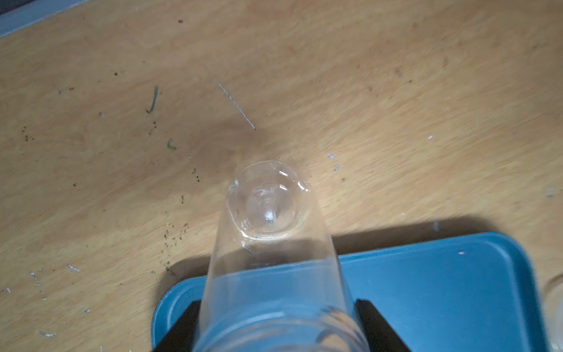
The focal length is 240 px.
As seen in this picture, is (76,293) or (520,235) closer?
(76,293)

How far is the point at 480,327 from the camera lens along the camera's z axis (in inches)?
8.04

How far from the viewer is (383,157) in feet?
0.708

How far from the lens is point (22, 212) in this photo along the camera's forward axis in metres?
0.195

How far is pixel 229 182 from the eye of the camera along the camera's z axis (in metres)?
0.206

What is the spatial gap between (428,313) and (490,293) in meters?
0.056

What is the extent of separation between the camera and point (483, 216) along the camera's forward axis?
0.707ft

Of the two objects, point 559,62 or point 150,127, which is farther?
point 559,62

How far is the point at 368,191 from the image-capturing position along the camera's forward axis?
212 mm

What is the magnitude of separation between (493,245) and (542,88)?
14.7 centimetres

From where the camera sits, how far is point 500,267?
8.21 inches

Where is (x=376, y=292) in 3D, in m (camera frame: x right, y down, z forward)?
(0.077, 0.089, 0.201)

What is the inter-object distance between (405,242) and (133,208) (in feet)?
0.756

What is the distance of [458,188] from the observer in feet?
0.711

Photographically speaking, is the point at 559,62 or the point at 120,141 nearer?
the point at 120,141

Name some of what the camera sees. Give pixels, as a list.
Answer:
- clear jar [270,256]

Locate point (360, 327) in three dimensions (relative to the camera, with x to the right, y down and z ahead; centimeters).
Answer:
(2.7, 4.9, 8.5)

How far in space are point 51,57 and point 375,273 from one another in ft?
1.081
